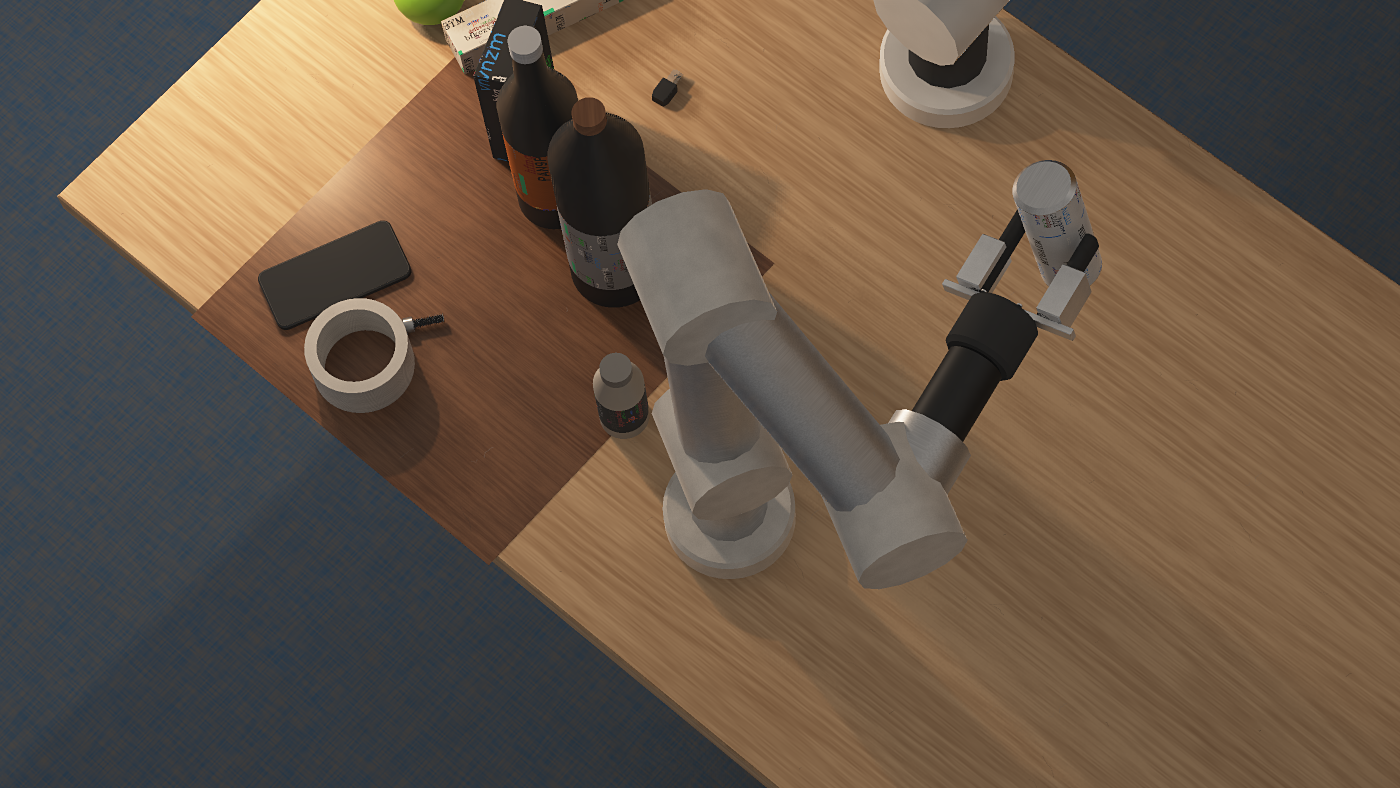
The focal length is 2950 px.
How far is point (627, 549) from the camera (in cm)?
276.2
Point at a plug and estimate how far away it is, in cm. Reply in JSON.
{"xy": [667, 88], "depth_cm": 294.1}
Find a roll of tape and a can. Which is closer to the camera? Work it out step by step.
Roll of tape: pixel (348, 323), depth ≈ 284.6 cm
Can: pixel (1053, 217), depth ≈ 239.6 cm
Depths: 239.6 < 284.6
Closer: can
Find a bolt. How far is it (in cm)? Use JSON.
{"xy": [421, 322], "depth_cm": 285.5}
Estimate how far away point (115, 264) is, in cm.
376.0
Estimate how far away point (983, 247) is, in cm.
245.0
